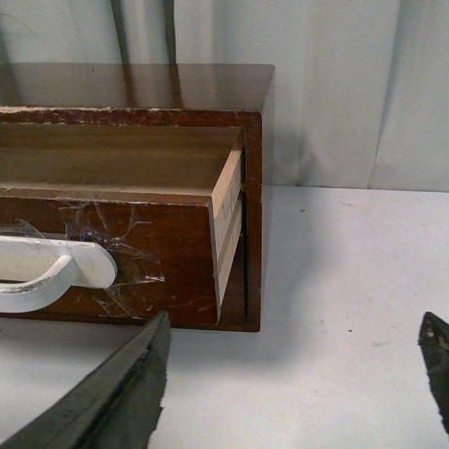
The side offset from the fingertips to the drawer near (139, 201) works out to 6 centimetres left.
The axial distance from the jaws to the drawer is 9 centimetres.
